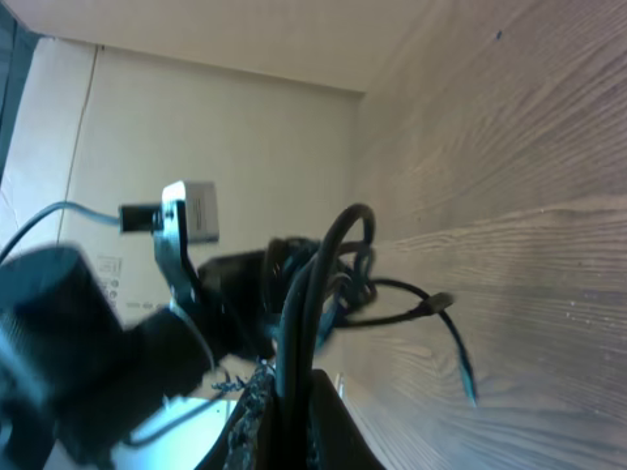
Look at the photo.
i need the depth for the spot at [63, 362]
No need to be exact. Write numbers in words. Two hundred six millimetres.
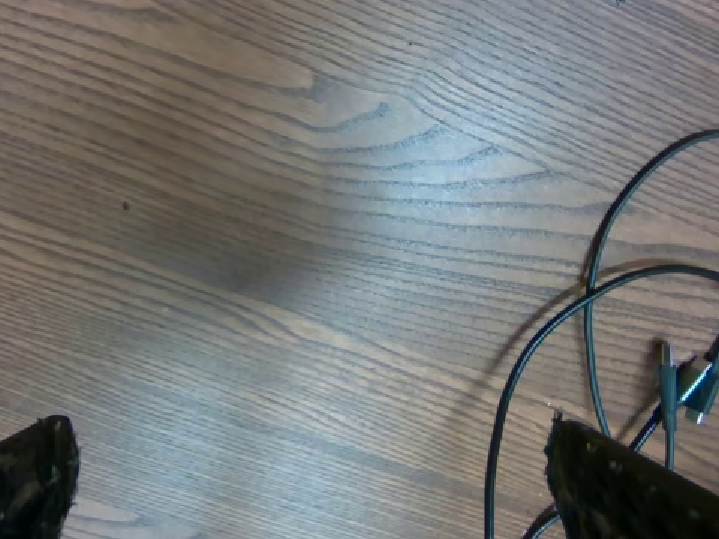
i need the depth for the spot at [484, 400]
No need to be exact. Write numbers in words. Two hundred ninety-eight millimetres.
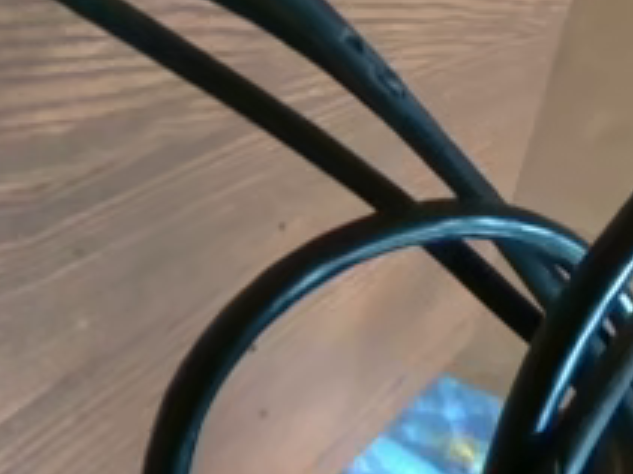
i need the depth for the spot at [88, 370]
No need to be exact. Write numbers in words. Four hundred thirty millimetres.
